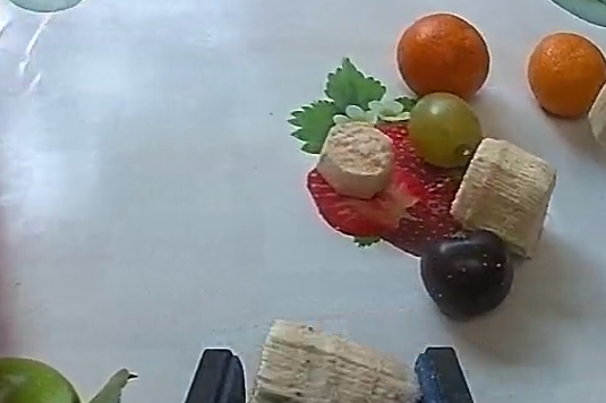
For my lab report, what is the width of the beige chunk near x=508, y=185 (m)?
0.028
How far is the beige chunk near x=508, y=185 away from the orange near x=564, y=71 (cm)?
8.0
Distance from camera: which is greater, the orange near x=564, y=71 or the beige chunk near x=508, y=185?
orange
